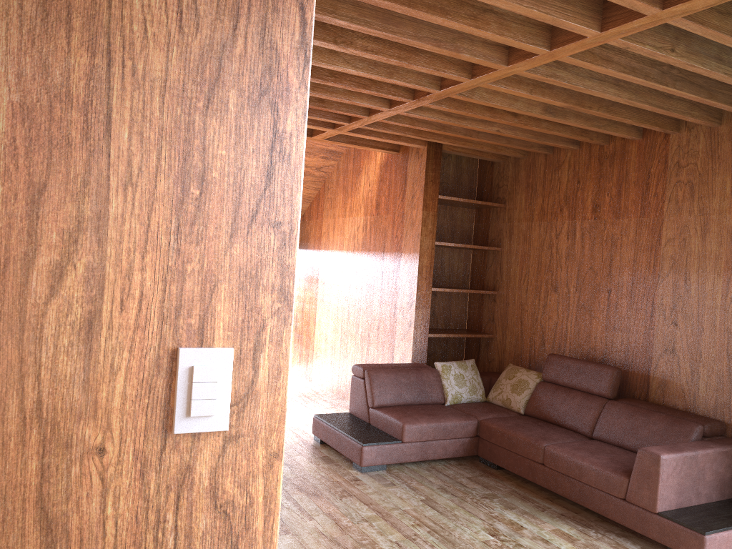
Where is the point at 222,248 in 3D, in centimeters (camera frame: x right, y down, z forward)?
(-23, -4, 95)

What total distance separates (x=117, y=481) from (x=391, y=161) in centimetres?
489

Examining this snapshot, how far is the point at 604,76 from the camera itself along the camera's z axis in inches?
130

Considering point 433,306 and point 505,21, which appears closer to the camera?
point 505,21

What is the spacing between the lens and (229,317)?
959 mm

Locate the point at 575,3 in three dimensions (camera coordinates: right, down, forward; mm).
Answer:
(768, -1056, 2441)

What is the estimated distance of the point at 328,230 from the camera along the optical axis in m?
6.67

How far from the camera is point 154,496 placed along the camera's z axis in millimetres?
919

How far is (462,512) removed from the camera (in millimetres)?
3454

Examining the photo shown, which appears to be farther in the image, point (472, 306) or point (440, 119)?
point (472, 306)

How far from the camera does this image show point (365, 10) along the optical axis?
2.63 metres

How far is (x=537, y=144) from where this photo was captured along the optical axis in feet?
16.2

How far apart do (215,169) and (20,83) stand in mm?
267

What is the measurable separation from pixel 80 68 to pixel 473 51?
7.71 feet

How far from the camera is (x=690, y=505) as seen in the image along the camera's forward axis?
3280mm

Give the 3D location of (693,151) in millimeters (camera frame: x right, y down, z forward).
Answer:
(1978, -787, 3951)

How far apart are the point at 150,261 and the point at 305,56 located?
40 centimetres

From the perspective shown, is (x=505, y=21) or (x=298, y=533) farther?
(x=298, y=533)

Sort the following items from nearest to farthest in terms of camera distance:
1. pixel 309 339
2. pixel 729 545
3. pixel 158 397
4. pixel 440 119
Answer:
pixel 158 397 → pixel 729 545 → pixel 440 119 → pixel 309 339

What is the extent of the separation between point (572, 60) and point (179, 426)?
2546mm

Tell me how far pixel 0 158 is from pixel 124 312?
0.25 m

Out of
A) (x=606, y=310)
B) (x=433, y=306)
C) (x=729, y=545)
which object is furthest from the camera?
(x=433, y=306)

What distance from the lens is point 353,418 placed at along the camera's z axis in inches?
182
